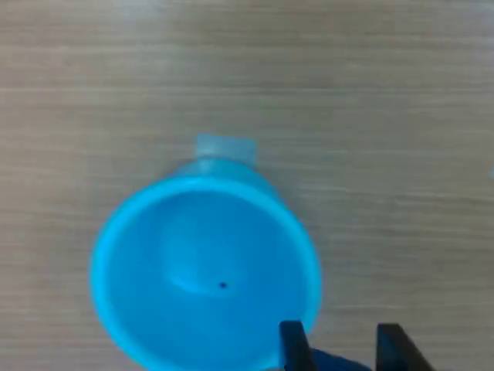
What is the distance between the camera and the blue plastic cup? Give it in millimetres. About 277 mm
